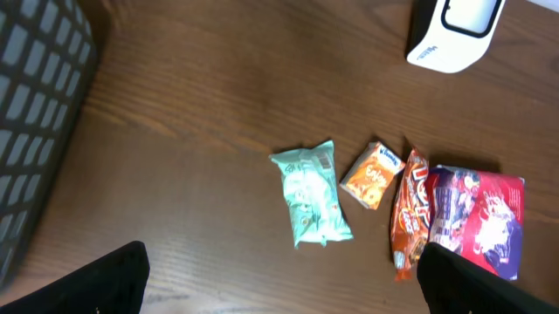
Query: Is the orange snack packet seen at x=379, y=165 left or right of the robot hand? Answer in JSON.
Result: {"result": "right"}
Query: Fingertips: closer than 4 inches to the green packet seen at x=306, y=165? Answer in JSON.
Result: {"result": false}
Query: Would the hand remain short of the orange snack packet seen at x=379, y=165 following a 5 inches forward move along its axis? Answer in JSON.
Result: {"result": true}
